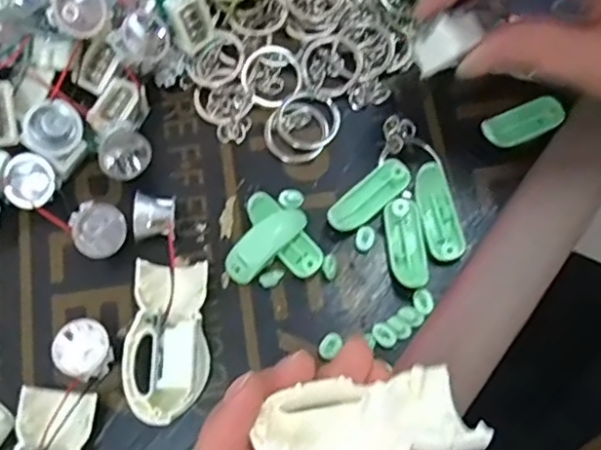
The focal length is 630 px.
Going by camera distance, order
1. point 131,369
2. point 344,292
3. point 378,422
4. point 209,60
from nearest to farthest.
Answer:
point 378,422, point 131,369, point 344,292, point 209,60

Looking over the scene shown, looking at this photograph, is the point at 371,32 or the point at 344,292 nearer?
the point at 344,292

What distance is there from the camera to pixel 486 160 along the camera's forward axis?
0.30 metres

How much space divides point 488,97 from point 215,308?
16.2 cm

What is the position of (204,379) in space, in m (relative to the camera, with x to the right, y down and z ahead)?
(-0.040, 0.065, 0.263)

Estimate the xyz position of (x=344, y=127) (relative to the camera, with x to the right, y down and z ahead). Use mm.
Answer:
(21, -47, 302)

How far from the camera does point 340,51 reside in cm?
30.9

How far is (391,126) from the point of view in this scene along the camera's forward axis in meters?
0.30

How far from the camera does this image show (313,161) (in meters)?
0.30

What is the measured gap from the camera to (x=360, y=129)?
304mm

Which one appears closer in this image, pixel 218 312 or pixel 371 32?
pixel 218 312

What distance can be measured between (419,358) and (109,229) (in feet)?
0.47

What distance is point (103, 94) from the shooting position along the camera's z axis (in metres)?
0.29

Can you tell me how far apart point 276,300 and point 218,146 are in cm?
7.9

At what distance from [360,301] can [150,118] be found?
0.440ft

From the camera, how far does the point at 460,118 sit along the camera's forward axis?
0.30 meters

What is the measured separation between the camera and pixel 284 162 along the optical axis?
29.7 centimetres

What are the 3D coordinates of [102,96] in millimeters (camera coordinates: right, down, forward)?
(-92, -60, 290)

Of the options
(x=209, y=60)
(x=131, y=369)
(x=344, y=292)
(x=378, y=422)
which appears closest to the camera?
(x=378, y=422)

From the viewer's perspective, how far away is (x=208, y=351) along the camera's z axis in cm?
26.7

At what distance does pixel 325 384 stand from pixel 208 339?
8.5 centimetres
